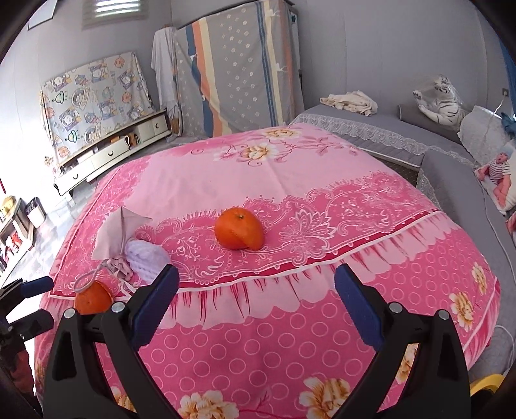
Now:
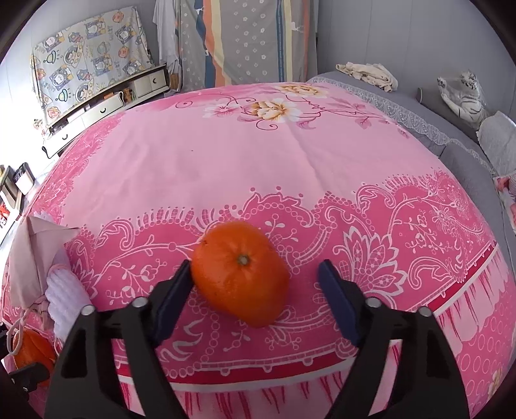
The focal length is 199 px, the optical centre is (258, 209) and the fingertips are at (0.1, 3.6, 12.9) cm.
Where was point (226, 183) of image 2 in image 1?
[232, 196]
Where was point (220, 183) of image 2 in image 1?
[229, 196]
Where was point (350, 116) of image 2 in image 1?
[312, 149]
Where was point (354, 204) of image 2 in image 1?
[305, 199]
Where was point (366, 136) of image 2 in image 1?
[322, 160]
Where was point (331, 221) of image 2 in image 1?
[289, 207]
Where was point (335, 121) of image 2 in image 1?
[301, 154]
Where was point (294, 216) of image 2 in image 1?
[268, 207]
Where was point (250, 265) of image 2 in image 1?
[244, 218]
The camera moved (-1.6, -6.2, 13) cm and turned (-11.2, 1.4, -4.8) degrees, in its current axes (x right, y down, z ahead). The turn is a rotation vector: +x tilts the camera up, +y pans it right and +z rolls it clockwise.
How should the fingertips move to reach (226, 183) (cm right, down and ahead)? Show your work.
Same point in image 1: (232, 196)
Lens distortion: small
Without the rotation = (232, 196) rotated by (11.2, -1.4, 4.8) degrees = (229, 153)
Disparity in y = 153 - 183 = -30 px
Pixels from centre = 153 - 209 = -56 px
Depth = (focal length · move down - pixels from centre · move ahead) / disparity = (199 · (-6.2) - (-56) · 13) / (-30) = (-1233.8 - (-728)) / (-30) = -505.8 / (-30) = 16.9 cm
Right of the camera = (x - centre x) · depth / focal length = (226 - 258) · 16.9 / 199 = -2.7 cm
Down from the camera = (y - centre y) · depth / focal length = (183 - 209) · 16.9 / 199 = -2.2 cm
From the fingertips = (right, down, depth) - fingertips = (-2.7, -2.2, 16.9) - (0.1, 3.6, 12.9) = (-2.8, -5.8, 4.0) cm
Between the fingers? no
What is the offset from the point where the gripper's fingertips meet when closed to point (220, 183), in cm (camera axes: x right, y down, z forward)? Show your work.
Same point in image 1: (229, 196)
Lens distortion: small
Without the rotation = (229, 196) rotated by (11.2, -1.4, 4.8) degrees = (226, 153)
Disparity in y = 153 - 183 = -30 px
Pixels from centre = 153 - 209 = -56 px
Depth = (focal length · move down - pixels from centre · move ahead) / disparity = (199 · (-6.2) - (-56) · 13) / (-30) = (-1233.8 - (-728)) / (-30) = -505.8 / (-30) = 16.9 cm
Right of the camera ≈ -3.3 cm
Down from the camera ≈ -2.3 cm
From the fingertips = (right, down, depth) - fingertips = (-3.3, -2.3, 16.9) - (0.1, 3.6, 12.9) = (-3.4, -5.9, 4.0) cm
Between the fingers? no
